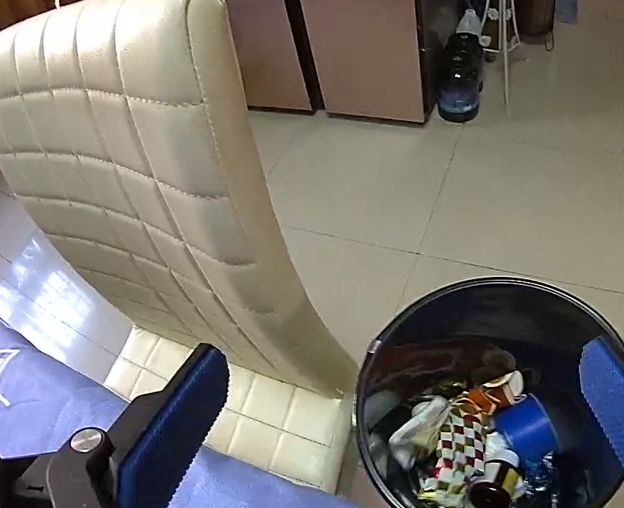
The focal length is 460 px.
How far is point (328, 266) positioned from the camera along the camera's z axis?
126.4cm

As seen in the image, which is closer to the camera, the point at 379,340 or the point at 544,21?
the point at 379,340

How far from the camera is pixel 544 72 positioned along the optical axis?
1581 millimetres

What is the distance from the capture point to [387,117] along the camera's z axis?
5.059 ft

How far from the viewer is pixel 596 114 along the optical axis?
136.9 centimetres

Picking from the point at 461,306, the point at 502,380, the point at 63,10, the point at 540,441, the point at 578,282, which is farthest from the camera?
the point at 578,282

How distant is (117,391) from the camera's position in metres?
0.669

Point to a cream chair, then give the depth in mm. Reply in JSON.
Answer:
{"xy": [147, 173], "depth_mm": 312}

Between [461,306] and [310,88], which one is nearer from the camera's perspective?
[461,306]

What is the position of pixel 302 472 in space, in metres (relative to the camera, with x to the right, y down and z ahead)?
(-0.023, 0.274, 0.525)

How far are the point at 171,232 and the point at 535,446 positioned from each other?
0.416 meters

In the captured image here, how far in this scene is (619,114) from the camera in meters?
1.347

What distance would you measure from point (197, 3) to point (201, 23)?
0.012 metres

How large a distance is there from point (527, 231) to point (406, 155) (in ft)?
1.616

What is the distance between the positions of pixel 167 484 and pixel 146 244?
1.182ft

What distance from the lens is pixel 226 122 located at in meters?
0.257

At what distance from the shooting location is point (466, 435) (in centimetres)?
42.2

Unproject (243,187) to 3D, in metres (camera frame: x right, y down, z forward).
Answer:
(-0.045, -0.042, 0.290)
